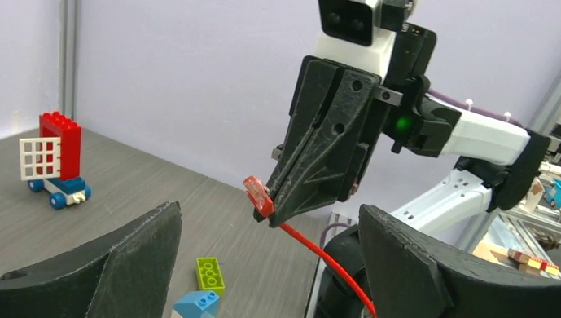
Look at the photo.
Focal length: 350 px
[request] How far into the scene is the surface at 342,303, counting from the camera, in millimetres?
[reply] 503
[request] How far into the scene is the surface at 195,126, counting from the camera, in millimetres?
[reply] 835
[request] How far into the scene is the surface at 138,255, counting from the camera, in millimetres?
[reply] 103
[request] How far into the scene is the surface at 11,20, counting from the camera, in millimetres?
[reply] 697
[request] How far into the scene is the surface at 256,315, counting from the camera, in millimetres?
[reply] 508
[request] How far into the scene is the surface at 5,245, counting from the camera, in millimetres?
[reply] 488
